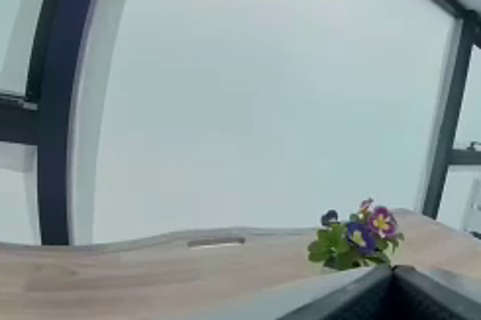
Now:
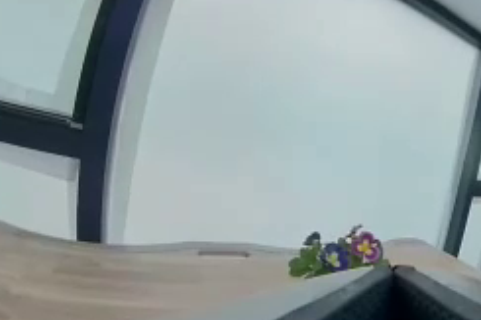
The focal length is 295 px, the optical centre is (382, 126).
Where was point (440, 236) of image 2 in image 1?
[418, 202]
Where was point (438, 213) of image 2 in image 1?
[417, 180]
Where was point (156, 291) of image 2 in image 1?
[153, 297]
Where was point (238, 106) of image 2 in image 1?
[213, 77]
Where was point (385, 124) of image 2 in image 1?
[366, 94]
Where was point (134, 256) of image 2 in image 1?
[114, 256]
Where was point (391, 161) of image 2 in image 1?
[371, 132]
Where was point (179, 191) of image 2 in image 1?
[151, 174]
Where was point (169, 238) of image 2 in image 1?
[144, 228]
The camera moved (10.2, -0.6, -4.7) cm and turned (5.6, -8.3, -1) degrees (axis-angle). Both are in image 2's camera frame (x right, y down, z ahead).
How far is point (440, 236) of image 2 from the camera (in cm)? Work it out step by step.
Same point in image 1: (418, 202)
Lens distortion: too large to triangulate
Depth by eye ≈ 166.7 cm
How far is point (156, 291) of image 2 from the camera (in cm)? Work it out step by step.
Same point in image 1: (153, 297)
Lens distortion: too large to triangulate
Depth by eye ≈ 40.0 cm
